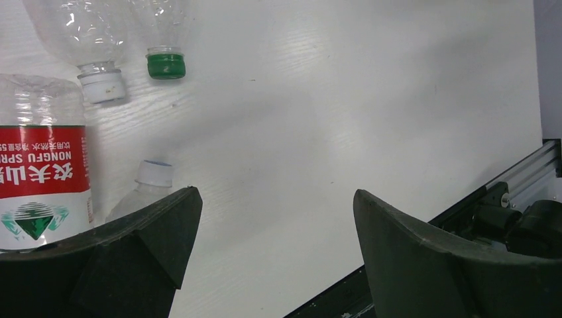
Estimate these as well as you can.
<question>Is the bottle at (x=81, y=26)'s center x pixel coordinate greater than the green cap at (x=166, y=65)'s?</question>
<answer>no</answer>
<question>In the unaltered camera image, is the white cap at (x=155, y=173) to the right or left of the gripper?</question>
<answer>left</answer>
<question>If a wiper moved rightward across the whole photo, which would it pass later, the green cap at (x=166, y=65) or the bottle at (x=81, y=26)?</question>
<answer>the green cap</answer>
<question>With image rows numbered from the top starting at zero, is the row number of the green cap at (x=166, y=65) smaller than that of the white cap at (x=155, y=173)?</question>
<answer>yes</answer>
